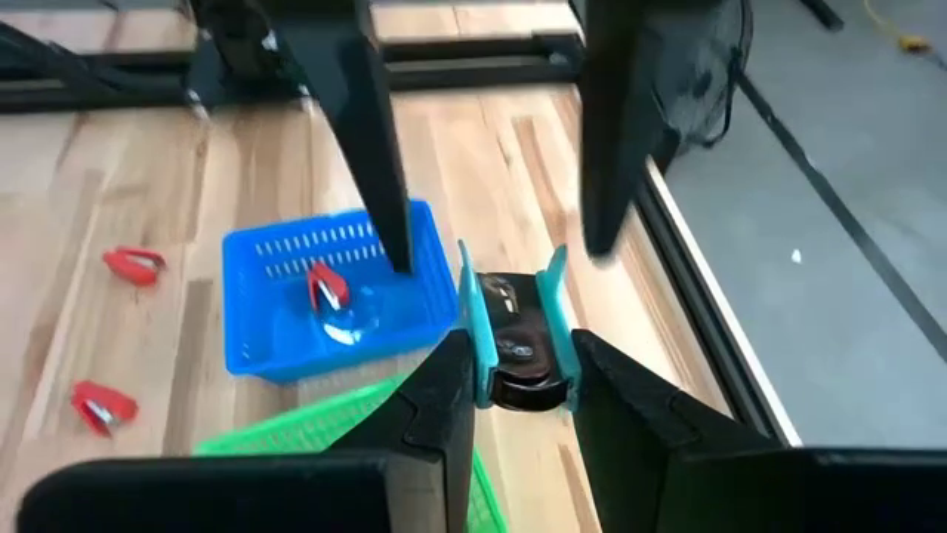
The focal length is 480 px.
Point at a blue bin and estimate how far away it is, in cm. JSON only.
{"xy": [274, 265], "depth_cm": 37.9}
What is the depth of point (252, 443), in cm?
28.4
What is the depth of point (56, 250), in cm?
39.4
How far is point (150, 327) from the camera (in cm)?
36.5
